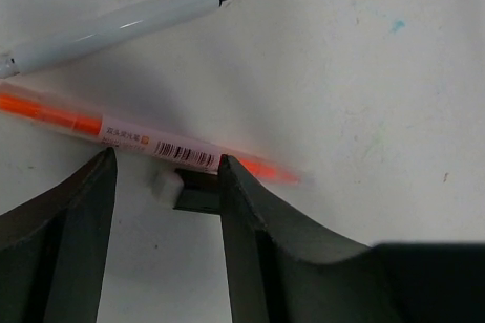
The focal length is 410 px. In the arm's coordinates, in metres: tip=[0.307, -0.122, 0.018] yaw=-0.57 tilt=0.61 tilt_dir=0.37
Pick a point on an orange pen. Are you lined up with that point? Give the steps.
Orange pen: pixel (193, 154)
Going straight down, the gripper lands at: (161, 152)
Gap right in the image ≈ 0.013 m
Gap up in the image ≈ -0.004 m
Image right, in the arm's axes = (cos(yaw), sin(yaw)) = (cos(-0.57), sin(-0.57)) = (0.842, -0.540)
Image up, in the arm's axes = (-sin(yaw), cos(yaw)) = (0.540, 0.842)
Move = gap right · image right + gap up · image up = 0.013 · (0.842, -0.540) + (-0.004) · (0.540, 0.842) = (0.009, -0.010) m
New position = tip + move = (0.307, -0.122) + (0.009, -0.010) = (0.316, -0.132) m
Length of the move = √(0.009² + (-0.010)²) = 0.013 m
Lined up (within 0.02 m)? 0.013 < 0.02, so yes
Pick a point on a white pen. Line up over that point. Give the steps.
White pen: pixel (184, 4)
Going straight down, the gripper lands at: (161, 152)
Gap right in the image ≈ 0.009 m
Gap up in the image ≈ 0.054 m
Image right, in the arm's axes = (cos(yaw), sin(yaw)) = (cos(-0.57), sin(-0.57)) = (0.842, -0.540)
Image up, in the arm's axes = (-sin(yaw), cos(yaw)) = (0.540, 0.842)
Move = gap right · image right + gap up · image up = 0.009 · (0.842, -0.540) + 0.054 · (0.540, 0.842) = (0.037, 0.041) m
New position = tip + move = (0.307, -0.122) + (0.037, 0.041) = (0.344, -0.081) m
Length of the move = √(0.037² + 0.041²) = 0.055 m
Lined up before the move (within 0.02 m)? 0.055 ≥ 0.02, so no
